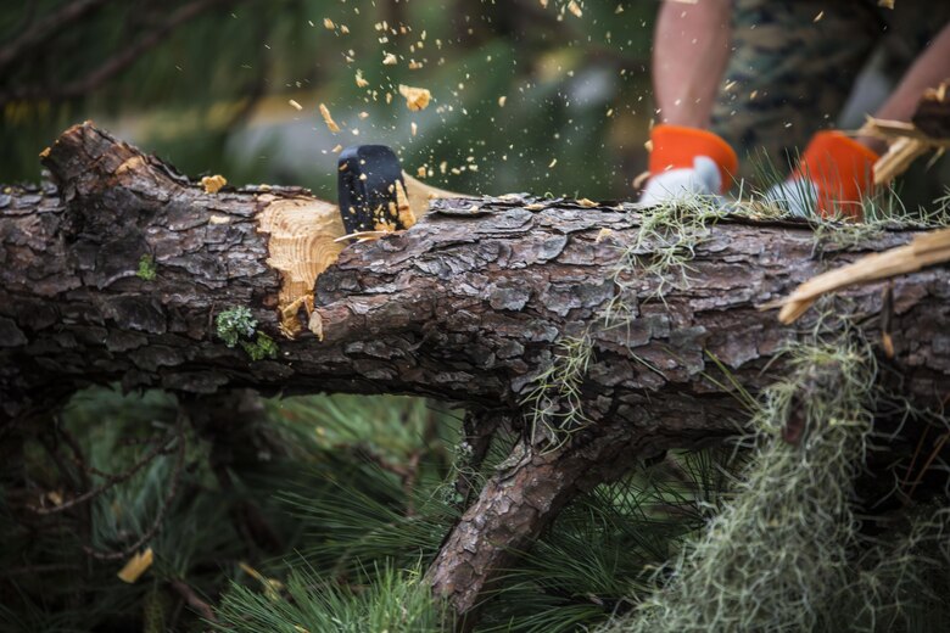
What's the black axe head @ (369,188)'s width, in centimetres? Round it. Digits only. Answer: 9
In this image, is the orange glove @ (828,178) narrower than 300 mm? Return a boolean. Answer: true
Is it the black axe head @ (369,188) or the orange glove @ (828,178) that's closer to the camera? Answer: black axe head
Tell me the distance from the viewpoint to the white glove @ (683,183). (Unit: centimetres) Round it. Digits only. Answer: 184
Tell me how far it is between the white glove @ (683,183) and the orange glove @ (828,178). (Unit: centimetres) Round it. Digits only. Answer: 19
